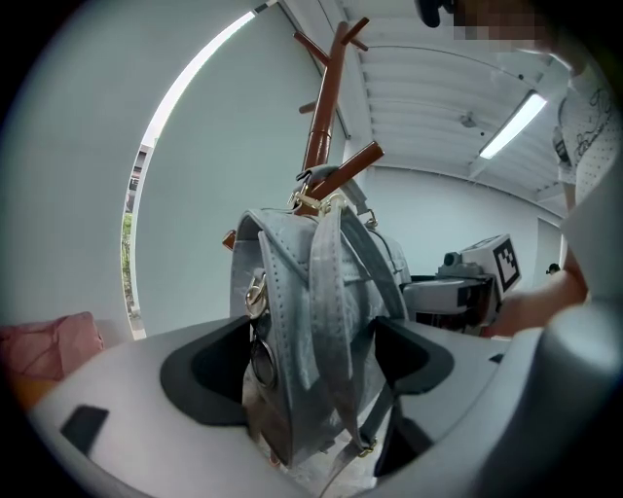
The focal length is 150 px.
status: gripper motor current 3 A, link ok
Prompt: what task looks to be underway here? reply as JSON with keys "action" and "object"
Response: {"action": "hanging on or taking off a coat rack", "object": "grey bag"}

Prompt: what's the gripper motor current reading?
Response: 3 A

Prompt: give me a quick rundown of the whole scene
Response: A grey bag with straps and metal rings sits between the gripper's jaws, in front of a brown wooden coat rack. A person stands at the right next to another device with a black-and-white marker on it. The room has pale walls and a white ceiling, and something pink lies at the lower left.

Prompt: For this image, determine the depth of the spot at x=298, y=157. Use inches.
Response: Approx. 35.2 inches.

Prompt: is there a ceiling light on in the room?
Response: Yes, a long ceiling light is lit at the upper right.

